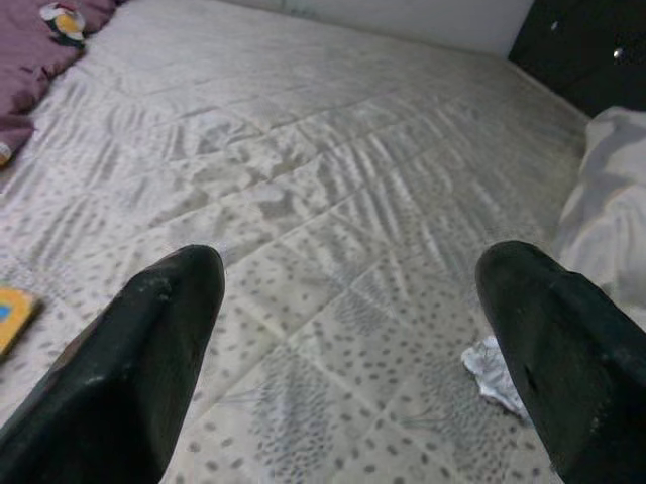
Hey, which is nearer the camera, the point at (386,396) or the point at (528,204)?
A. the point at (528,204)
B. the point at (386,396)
B
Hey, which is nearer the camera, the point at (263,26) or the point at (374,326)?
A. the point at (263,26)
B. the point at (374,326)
B
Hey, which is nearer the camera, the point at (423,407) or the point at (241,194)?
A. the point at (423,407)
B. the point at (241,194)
A
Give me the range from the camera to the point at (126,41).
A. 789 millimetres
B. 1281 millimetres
A
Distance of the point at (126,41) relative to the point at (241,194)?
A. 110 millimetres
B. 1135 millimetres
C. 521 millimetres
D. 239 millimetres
C
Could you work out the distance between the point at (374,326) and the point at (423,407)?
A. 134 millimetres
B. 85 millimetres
B
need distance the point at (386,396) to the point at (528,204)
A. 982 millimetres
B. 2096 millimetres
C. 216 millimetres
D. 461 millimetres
D
